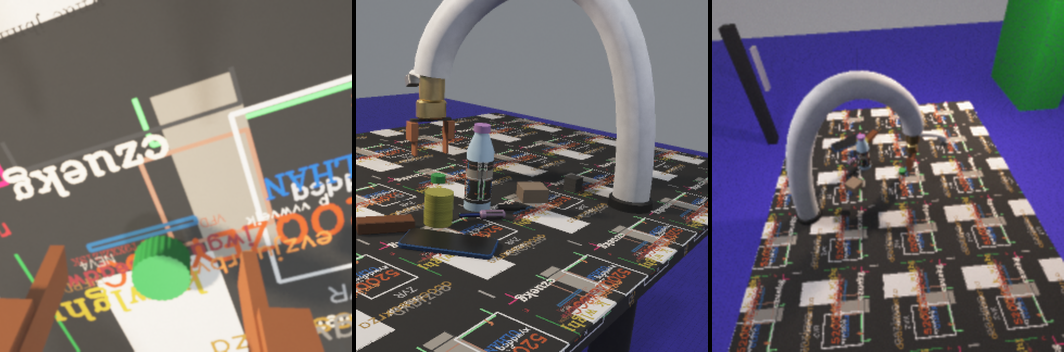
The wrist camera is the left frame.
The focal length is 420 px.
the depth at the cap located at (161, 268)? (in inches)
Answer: 8.2 inches
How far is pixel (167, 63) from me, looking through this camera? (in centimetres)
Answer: 17.6 centimetres
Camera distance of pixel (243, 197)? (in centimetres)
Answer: 20.6 centimetres
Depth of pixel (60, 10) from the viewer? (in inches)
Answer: 6.6 inches
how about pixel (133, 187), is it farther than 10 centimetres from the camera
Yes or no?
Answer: Yes
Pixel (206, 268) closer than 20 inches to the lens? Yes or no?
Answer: Yes
